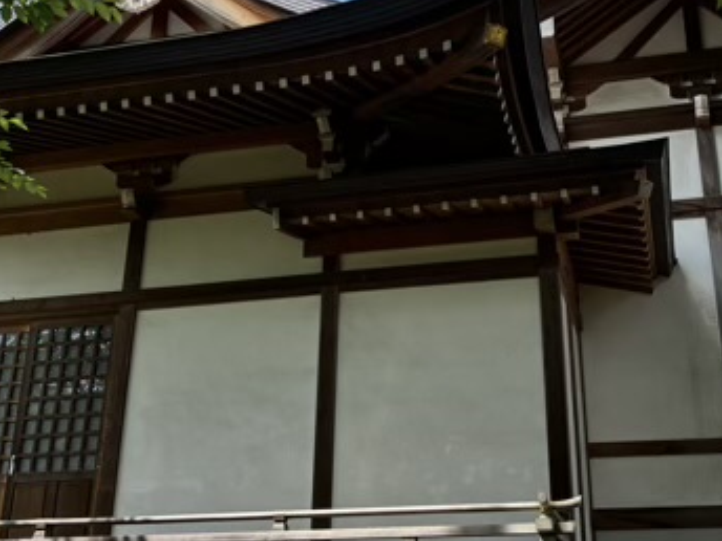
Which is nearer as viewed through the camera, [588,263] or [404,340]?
[404,340]

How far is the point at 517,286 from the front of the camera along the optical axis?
806 centimetres

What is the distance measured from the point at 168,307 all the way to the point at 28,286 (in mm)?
1466

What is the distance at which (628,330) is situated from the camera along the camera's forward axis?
10665mm

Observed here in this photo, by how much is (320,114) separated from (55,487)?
12.1 feet

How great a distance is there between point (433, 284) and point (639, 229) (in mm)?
1875

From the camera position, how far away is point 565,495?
7.61 meters

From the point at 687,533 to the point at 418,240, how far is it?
395 cm

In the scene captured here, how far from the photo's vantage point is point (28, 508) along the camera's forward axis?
884 centimetres

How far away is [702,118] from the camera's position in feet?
36.4

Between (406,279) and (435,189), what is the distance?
3.02 feet

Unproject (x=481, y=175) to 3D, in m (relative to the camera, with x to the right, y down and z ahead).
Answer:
(0.86, -0.68, 7.59)

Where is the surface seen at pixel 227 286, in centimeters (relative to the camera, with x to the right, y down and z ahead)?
(-110, 12, 890)

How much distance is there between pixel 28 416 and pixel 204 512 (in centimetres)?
191

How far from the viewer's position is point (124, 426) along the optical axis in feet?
28.7

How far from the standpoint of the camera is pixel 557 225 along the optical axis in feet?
26.5

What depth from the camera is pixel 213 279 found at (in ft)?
29.6

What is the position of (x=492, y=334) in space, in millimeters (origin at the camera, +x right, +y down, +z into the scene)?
(980, 473, 8030)

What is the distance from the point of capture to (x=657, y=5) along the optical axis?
11772mm

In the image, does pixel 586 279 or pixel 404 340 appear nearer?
pixel 404 340

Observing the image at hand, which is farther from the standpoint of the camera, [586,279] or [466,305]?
[586,279]
